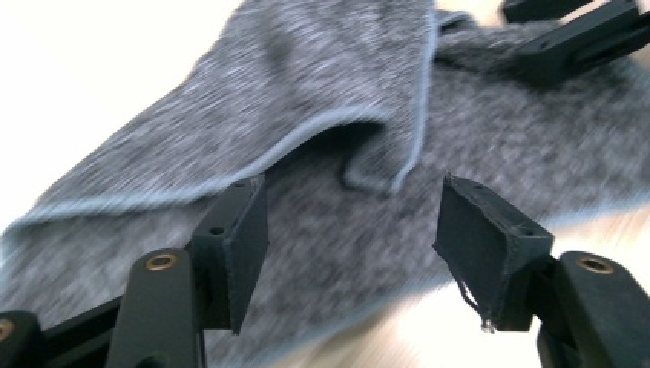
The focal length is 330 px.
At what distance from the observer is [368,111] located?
0.383 feet

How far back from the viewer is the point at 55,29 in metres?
0.182

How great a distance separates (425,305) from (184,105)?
0.415 feet

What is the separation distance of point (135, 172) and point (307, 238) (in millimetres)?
67

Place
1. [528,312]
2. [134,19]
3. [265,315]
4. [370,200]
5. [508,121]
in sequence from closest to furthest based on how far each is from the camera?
1. [528,312]
2. [265,315]
3. [370,200]
4. [508,121]
5. [134,19]

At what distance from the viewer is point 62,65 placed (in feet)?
0.561

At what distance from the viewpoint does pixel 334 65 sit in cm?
14.0

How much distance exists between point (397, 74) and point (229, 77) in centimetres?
7.5

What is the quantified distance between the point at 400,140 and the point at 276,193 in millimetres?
53

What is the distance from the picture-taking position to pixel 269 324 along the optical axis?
0.340 feet

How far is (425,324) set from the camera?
0.403ft

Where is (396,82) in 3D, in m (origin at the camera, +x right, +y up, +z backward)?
(0.030, 0.043, -0.141)

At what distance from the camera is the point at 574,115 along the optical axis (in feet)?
0.525

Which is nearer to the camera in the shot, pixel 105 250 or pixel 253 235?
pixel 253 235

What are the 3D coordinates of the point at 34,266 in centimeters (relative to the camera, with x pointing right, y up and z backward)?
(-9.5, -2.7, -10.8)

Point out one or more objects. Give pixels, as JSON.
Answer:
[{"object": "cloth", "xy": [322, 138]}]

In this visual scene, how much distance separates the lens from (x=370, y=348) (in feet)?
0.390

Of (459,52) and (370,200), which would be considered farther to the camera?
(459,52)
